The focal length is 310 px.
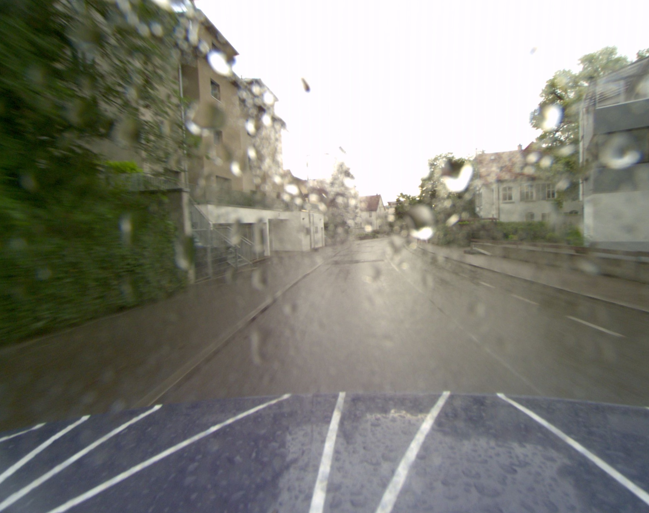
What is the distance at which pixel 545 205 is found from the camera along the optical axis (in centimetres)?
3538

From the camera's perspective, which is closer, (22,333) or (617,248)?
(22,333)

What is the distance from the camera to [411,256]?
67.0 feet

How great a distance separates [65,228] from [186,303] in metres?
3.97

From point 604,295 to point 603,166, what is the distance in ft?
34.3

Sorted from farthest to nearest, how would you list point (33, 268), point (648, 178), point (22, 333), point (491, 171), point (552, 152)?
1. point (491, 171)
2. point (552, 152)
3. point (648, 178)
4. point (33, 268)
5. point (22, 333)

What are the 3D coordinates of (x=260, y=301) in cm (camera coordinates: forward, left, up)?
(775, 152, -108)

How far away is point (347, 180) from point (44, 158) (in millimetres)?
52141

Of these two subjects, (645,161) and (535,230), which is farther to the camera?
(535,230)

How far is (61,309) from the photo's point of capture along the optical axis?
509 centimetres

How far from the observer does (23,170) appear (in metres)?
5.60

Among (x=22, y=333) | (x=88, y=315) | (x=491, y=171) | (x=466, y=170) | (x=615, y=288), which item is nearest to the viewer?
(x=22, y=333)

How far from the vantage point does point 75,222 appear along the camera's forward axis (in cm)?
564

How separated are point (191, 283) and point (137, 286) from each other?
8.85 feet

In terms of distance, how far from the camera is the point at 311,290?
375 inches

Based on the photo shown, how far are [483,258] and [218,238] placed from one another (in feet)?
43.8

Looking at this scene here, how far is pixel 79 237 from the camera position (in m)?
5.66

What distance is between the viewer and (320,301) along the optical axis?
309 inches

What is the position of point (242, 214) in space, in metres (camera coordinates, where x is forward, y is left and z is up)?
(17.39, 4.52, 2.36)

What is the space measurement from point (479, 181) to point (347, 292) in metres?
46.9

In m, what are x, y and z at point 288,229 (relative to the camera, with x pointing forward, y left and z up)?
(25.93, 2.90, 2.33)

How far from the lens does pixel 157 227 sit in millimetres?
7697

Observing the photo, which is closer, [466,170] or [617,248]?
[617,248]
